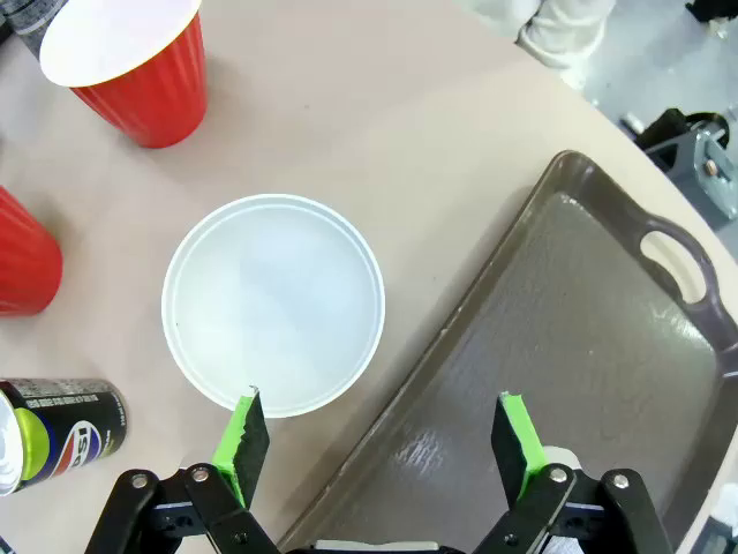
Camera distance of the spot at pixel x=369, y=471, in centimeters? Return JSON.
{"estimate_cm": 23.6}
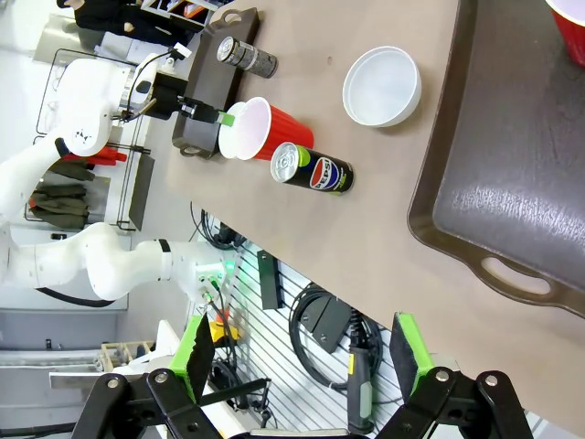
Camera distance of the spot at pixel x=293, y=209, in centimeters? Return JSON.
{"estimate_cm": 55.8}
